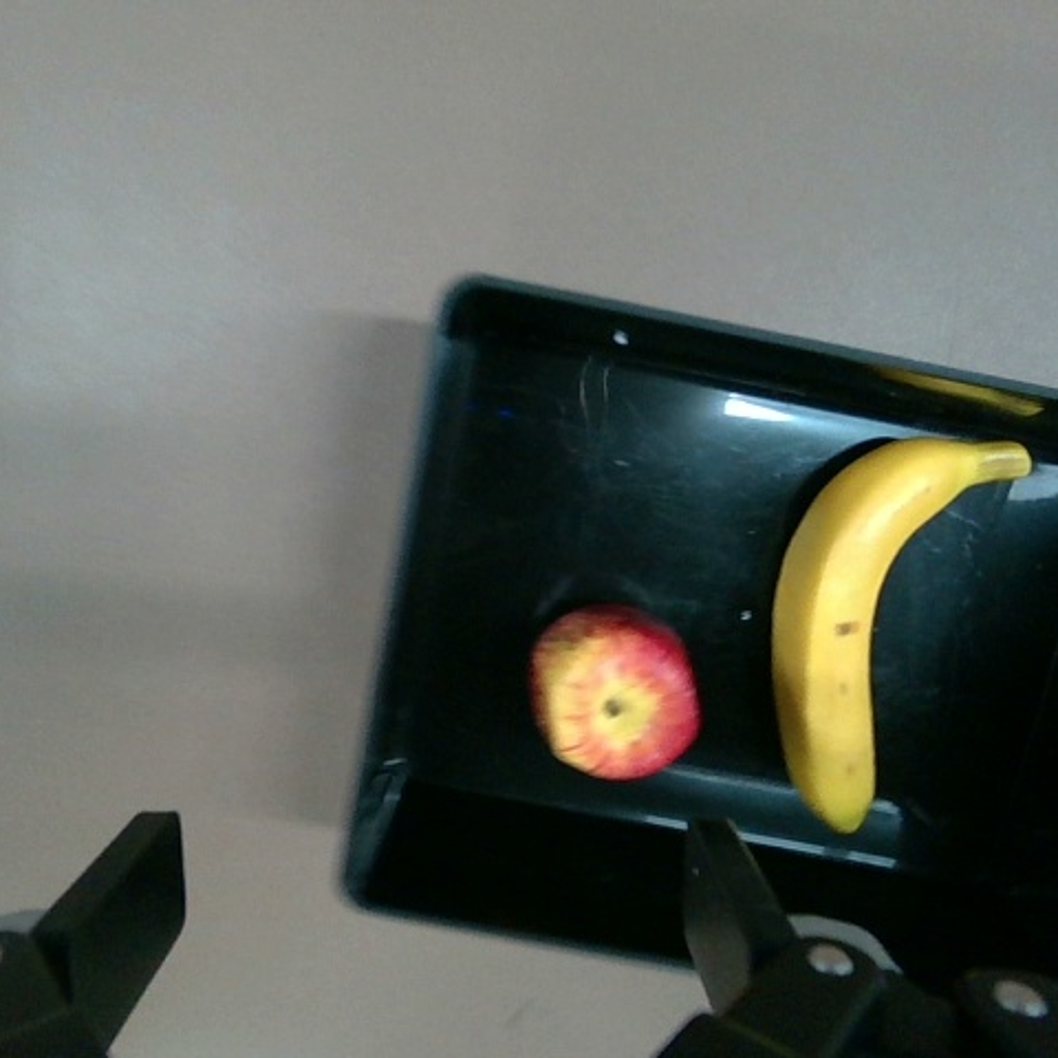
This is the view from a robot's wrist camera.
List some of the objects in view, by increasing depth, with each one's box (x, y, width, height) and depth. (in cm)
- red apple: [531, 604, 168, 176], 34.6 cm
- yellow banana: [771, 436, 261, 397], 36.0 cm

